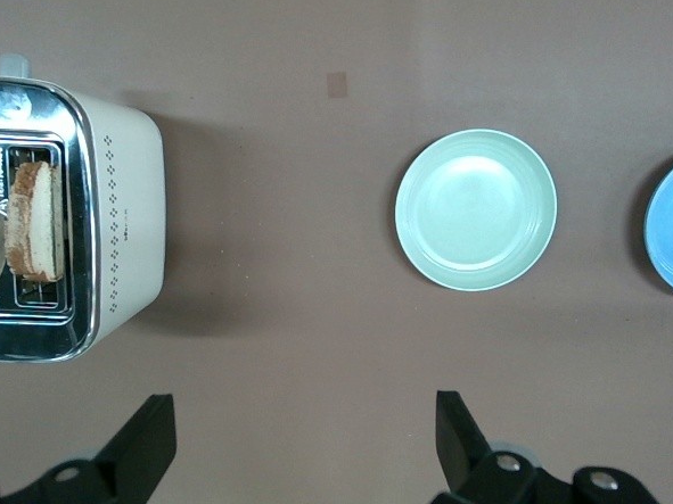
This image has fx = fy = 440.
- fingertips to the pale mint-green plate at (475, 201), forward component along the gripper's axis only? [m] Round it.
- 0.40 metres
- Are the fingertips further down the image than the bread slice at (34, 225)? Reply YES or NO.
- YES
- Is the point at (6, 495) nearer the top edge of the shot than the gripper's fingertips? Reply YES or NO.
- NO
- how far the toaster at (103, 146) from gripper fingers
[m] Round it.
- 0.33 metres
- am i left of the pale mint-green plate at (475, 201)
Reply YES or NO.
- YES
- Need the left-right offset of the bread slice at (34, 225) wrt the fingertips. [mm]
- 227 millimetres to the left
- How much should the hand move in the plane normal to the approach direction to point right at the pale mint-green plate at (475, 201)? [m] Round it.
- 0.18 metres to the right, 0.07 metres up
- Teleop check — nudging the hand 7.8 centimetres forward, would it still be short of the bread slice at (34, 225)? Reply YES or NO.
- YES
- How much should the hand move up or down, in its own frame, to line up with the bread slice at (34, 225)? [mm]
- 54 millimetres up
